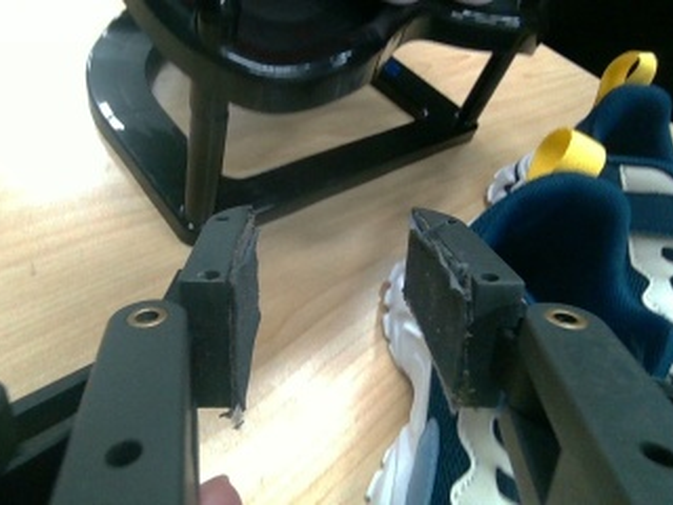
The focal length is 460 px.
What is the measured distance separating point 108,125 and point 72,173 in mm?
38

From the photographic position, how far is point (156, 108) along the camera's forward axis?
281 millimetres

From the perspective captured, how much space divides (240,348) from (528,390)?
2.00 inches

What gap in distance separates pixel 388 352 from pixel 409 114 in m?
0.228

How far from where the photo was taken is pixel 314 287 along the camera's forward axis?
0.244 m

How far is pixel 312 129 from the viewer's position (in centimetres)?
33.4

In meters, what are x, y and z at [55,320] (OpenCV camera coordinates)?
(-0.123, 0.030, 0.190)

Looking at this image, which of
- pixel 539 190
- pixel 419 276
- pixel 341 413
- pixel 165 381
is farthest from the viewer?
pixel 341 413

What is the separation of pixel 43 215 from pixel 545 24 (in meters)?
0.321

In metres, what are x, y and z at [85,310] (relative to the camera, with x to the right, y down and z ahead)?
(-0.113, 0.026, 0.197)

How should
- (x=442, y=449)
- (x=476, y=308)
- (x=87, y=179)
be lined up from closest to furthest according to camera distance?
(x=476, y=308), (x=442, y=449), (x=87, y=179)

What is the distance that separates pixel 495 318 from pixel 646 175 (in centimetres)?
20.0

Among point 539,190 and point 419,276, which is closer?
point 419,276

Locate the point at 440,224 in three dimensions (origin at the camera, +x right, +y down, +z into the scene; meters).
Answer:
(0.024, -0.007, 0.108)

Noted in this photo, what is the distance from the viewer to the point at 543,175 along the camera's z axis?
0.183 m

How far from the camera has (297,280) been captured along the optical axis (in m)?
0.243

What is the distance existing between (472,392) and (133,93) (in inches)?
11.03

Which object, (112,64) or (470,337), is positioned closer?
(470,337)

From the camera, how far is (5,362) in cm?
17.3

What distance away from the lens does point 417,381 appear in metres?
0.209

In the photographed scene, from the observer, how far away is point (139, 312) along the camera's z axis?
72 mm

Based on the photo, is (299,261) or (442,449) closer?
(442,449)

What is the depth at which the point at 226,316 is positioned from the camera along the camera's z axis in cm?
7.8
